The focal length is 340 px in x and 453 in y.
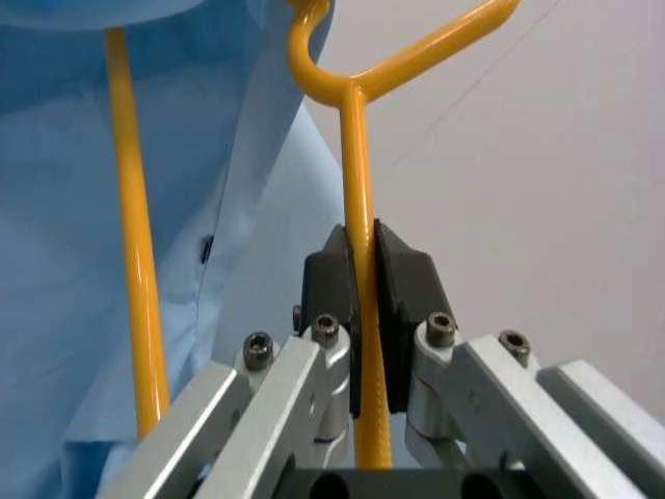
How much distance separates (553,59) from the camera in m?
0.538

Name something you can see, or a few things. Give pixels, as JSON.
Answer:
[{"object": "blue shirt", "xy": [62, 260]}, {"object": "yellow hanger", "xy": [358, 260]}]

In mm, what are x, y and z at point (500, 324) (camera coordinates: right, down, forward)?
(266, 85, 523)

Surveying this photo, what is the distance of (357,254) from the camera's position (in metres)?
0.131

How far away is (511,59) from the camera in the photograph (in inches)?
21.92

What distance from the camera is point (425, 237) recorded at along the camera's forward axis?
0.568 meters

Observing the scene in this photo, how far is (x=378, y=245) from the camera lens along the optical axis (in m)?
0.127

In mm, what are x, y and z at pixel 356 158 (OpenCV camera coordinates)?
(11, -29, 142)

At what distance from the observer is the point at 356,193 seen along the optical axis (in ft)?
0.452

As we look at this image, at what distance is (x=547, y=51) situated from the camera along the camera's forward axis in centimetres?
54.2

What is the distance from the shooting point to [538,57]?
1.787 feet
